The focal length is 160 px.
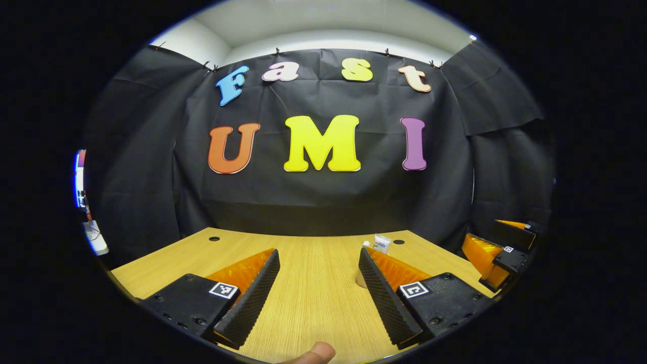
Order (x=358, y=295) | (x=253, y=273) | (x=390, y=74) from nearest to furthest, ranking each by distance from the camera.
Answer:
(x=253, y=273) → (x=358, y=295) → (x=390, y=74)

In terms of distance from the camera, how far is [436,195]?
0.576 m

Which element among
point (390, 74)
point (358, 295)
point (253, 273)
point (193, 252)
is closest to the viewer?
point (253, 273)

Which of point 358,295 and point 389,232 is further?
point 389,232

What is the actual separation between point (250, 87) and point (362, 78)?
1.560ft

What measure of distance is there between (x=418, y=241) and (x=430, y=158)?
387 millimetres

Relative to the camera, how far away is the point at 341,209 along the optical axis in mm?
599

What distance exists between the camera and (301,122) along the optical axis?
21.79 inches

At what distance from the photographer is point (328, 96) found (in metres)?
0.542

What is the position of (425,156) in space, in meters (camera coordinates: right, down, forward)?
(0.433, -0.141, 0.561)

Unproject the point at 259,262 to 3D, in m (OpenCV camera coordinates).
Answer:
(-0.054, 0.075, 0.119)

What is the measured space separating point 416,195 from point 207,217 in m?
0.934

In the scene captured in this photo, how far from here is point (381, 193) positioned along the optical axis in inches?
23.35

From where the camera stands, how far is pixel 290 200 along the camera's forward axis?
58.8 cm

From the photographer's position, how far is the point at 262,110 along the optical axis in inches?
21.29

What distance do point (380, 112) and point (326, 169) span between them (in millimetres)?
344

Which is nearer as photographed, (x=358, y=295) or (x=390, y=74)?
(x=358, y=295)

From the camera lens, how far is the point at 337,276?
1.077 feet

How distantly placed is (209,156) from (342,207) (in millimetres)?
602

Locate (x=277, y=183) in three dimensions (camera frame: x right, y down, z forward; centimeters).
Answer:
(-16.5, -1.3, 58.4)

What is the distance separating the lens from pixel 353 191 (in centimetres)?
58.1

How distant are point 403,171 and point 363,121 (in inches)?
10.61

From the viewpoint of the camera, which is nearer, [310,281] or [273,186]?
[310,281]
